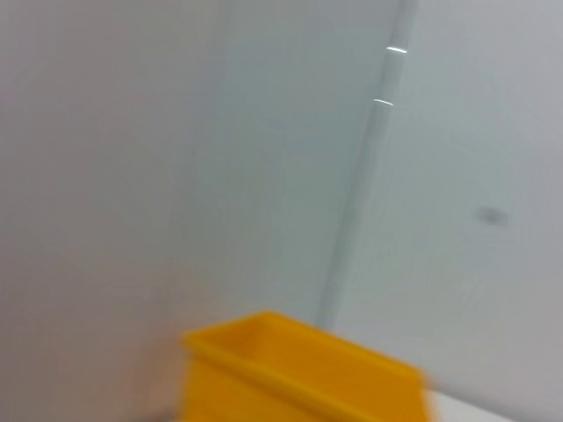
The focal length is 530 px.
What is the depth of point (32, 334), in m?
0.391
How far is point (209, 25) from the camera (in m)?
0.461
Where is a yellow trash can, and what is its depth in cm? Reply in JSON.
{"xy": [299, 370], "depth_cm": 56.9}
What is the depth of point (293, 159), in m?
0.621
